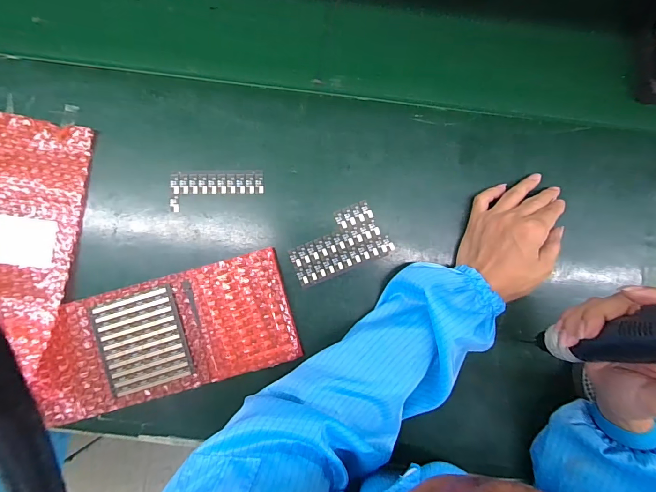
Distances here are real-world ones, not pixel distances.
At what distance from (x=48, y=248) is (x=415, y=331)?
1.265 ft

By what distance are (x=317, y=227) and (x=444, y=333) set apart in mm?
167

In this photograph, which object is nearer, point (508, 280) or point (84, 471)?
point (508, 280)

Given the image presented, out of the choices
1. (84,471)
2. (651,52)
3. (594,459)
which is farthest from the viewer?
(84,471)

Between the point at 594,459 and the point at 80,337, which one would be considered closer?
the point at 594,459

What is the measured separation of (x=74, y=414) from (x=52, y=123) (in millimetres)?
306

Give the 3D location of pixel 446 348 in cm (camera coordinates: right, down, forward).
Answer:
(10.4, 9.0, 31.0)

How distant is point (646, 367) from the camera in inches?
9.91

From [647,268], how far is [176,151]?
1.693 ft

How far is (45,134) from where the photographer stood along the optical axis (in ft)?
1.286

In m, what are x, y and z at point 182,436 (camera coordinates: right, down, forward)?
(-0.153, 0.201, 0.387)

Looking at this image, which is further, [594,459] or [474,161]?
[474,161]

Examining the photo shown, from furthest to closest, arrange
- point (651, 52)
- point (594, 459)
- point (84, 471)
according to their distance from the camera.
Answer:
point (84, 471) > point (651, 52) > point (594, 459)

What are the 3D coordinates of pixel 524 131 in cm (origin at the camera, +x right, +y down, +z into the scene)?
(21.6, -12.6, 38.5)

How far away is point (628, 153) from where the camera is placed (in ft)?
1.196

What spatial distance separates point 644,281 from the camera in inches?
14.41

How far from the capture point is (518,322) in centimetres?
39.2

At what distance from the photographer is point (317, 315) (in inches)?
15.03

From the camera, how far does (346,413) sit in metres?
0.314

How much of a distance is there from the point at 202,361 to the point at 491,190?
35.5 cm

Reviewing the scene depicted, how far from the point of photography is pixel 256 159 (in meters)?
0.391

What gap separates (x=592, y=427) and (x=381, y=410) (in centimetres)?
18.4

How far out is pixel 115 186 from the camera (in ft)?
1.292
